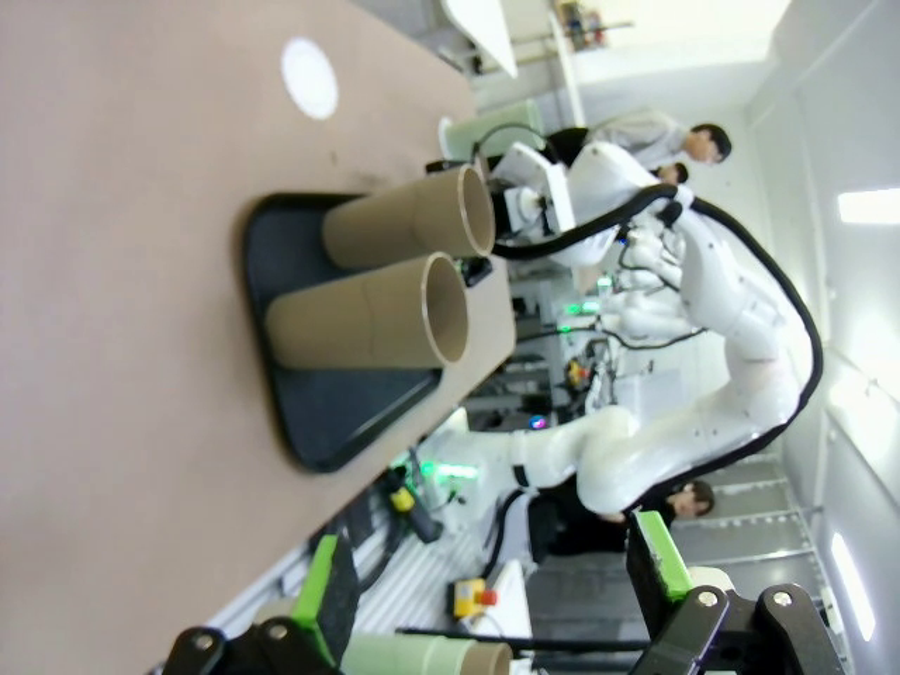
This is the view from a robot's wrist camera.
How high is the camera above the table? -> 0.311 m
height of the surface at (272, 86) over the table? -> 0.000 m
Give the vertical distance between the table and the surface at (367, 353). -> 0.105 m
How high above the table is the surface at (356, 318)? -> 0.105 m
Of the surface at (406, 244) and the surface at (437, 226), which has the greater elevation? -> the surface at (437, 226)
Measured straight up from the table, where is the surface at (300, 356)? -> 0.036 m
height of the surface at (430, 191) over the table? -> 0.133 m
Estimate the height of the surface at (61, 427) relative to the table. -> 0.000 m
